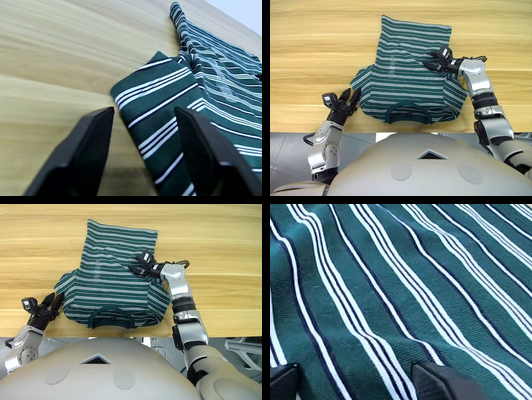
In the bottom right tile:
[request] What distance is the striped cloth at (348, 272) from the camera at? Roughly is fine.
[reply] 14 centimetres
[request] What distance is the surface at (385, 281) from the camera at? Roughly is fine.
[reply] 14 centimetres
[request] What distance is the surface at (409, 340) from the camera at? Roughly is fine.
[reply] 12 centimetres
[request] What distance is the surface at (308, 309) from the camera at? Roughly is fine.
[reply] 12 centimetres
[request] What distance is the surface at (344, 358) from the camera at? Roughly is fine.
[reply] 10 centimetres
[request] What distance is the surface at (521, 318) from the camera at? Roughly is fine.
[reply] 15 centimetres
